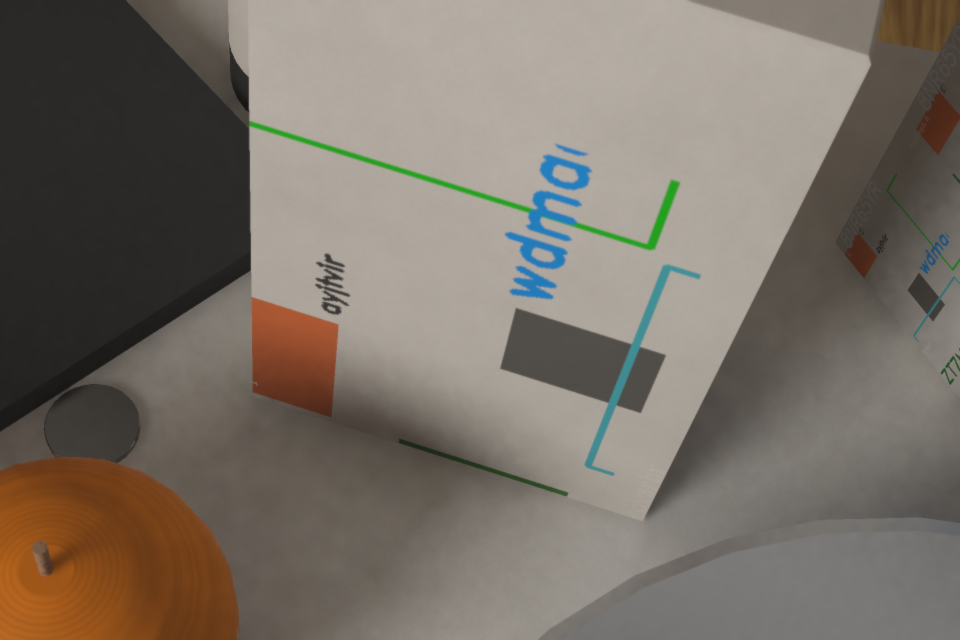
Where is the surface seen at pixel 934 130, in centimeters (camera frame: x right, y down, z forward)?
(10.3, -4.3, 36.5)

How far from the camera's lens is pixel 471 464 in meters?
0.37

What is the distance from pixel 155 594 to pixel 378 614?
0.07 meters

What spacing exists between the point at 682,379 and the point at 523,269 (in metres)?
0.04

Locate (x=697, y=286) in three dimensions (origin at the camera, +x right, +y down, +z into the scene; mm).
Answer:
(39, -6, 288)

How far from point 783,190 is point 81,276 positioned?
185 millimetres

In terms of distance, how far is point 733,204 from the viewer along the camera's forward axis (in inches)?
10.49

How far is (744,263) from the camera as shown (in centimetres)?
27.9

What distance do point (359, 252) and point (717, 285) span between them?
0.231 ft

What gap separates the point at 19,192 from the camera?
388 millimetres

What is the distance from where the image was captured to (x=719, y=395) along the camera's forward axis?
39.1 cm

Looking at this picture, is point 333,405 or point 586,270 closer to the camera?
point 586,270

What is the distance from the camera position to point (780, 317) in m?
0.41

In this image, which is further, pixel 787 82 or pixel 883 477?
pixel 883 477

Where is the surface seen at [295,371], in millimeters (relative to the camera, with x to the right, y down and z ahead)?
(-41, 12, 359)

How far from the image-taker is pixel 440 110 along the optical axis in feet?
0.88

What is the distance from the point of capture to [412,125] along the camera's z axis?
0.898 ft

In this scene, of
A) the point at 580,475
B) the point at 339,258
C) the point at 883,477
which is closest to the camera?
the point at 339,258

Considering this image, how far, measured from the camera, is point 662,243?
28.1cm

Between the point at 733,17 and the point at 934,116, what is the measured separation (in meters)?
0.15

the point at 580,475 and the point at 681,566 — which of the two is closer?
the point at 681,566

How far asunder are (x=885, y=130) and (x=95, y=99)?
8.30 inches

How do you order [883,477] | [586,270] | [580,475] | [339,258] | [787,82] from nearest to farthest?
[787,82], [586,270], [339,258], [580,475], [883,477]
